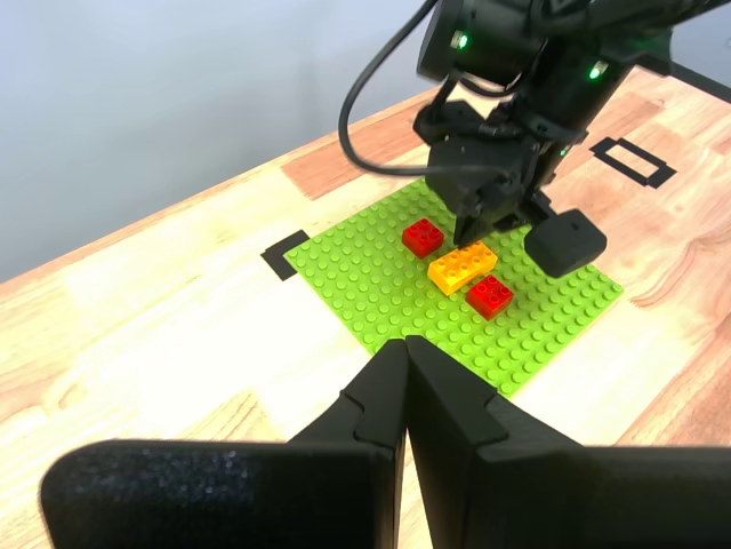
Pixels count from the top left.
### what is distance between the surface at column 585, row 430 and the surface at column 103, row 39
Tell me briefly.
Somewhere around 990 millimetres.

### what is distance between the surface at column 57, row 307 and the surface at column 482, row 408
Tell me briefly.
Somewhere around 484 millimetres.

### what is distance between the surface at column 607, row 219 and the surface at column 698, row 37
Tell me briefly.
Somewhere around 2523 millimetres.

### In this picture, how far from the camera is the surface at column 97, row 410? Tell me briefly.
Roughly 374 millimetres.

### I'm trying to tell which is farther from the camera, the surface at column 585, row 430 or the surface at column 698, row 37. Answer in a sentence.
My answer is the surface at column 698, row 37.

